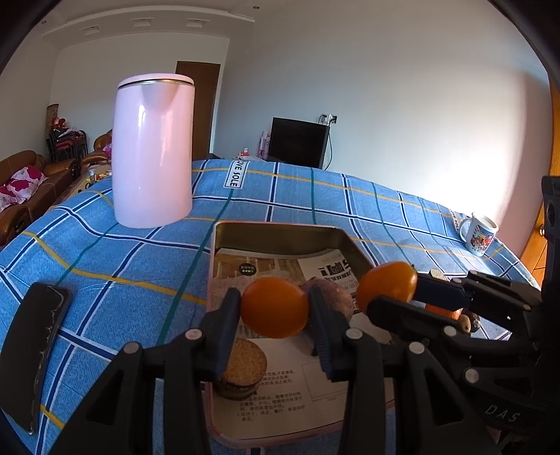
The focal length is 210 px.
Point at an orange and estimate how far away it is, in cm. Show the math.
Position in the image: (275, 307)
Edge pixels: (268, 337), (280, 278)
Size in pixels = √((280 − 268)² + (337 − 278)²) = 60 px
Actual size ≈ 3.2 cm
Depth = focal length × actual size ÷ size in pixels = 210 × 3.2 ÷ 60 = 11.2 cm
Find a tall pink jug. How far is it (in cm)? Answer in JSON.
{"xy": [152, 127], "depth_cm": 20.9}
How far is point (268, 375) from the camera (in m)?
0.129
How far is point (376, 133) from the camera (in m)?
1.270
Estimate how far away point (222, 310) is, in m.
0.093
